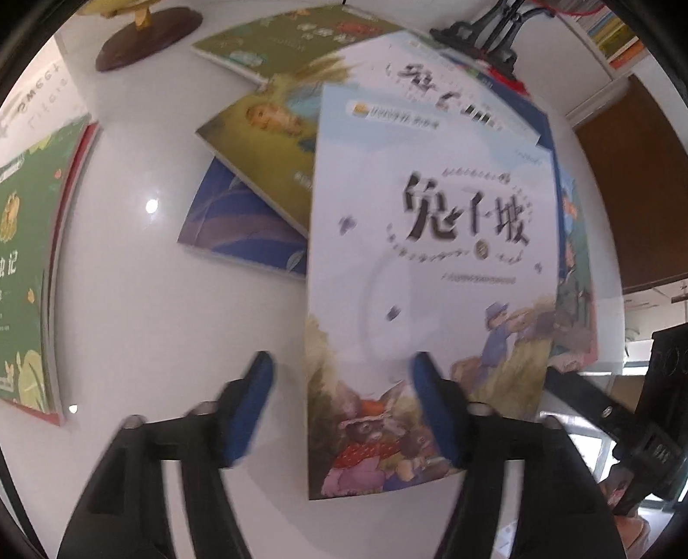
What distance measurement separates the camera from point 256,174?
0.115m

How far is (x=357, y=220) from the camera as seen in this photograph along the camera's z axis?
0.109 metres

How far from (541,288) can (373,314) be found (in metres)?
0.108

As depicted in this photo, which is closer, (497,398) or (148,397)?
(148,397)

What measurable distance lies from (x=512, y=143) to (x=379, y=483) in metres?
0.216

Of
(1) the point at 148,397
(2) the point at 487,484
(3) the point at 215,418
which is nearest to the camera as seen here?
(2) the point at 487,484

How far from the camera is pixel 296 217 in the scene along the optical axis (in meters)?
0.116

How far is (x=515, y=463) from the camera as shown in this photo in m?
0.135

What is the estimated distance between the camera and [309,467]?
100 mm

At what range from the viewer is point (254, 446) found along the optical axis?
10.4 cm

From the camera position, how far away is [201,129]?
114 millimetres

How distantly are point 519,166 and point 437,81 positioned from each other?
9.3 cm

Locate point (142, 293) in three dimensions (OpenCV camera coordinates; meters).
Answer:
(-0.101, 0.006, 0.106)

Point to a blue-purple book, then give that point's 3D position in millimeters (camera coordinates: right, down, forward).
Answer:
(239,223), at (-51, -28, 123)

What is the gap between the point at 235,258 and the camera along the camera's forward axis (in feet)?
0.397

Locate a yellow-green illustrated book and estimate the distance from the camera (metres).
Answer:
(265,141), 0.120 metres

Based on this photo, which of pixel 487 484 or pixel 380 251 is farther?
pixel 380 251

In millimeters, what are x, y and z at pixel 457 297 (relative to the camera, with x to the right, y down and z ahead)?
(53, 8, 117)

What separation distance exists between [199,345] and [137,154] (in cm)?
12.8

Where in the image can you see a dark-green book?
[296, 41]
